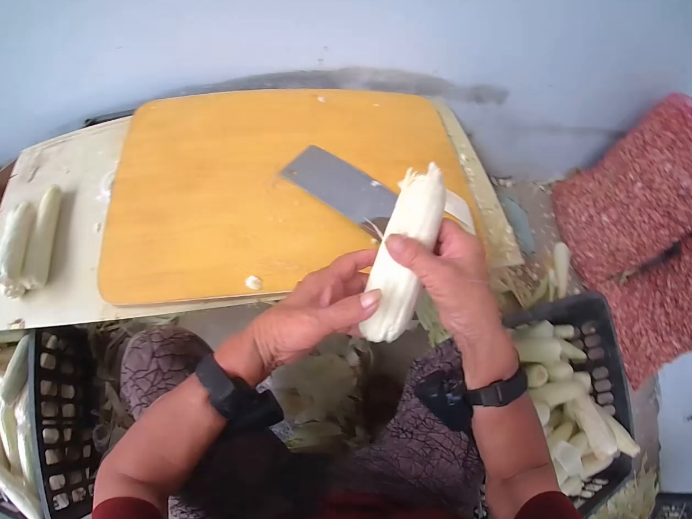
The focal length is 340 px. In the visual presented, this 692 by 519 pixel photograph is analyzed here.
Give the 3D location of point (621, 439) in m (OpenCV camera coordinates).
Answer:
(0.551, 0.358, 0.433)

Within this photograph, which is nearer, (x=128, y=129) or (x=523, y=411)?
(x=523, y=411)

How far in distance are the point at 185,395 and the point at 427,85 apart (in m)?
0.692

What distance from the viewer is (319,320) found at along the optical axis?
0.258 meters

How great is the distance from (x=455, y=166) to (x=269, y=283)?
1.284 feet

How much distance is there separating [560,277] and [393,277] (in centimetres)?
80.7

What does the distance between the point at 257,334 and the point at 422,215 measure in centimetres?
17.2

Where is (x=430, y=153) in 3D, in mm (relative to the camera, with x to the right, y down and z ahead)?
(153, -190, 577)

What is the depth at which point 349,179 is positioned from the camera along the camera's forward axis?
1.671 feet

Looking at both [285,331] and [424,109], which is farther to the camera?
[424,109]

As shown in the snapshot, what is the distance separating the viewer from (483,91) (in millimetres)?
671

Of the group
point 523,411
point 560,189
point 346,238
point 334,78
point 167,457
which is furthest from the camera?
point 560,189

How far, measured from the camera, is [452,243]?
0.291 m

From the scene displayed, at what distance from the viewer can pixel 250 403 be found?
0.283 m

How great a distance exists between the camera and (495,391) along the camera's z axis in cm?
27.0

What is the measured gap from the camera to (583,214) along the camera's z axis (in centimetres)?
78.3

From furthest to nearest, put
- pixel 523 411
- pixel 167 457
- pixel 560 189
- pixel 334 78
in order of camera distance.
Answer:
pixel 560 189 → pixel 334 78 → pixel 523 411 → pixel 167 457

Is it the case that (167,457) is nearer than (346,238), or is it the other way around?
(167,457)

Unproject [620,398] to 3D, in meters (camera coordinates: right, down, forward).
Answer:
(0.580, 0.291, 0.493)

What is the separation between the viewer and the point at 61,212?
1.359 ft

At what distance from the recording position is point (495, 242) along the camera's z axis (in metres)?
0.534

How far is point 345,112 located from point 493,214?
0.322 m

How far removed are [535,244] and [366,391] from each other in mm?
666
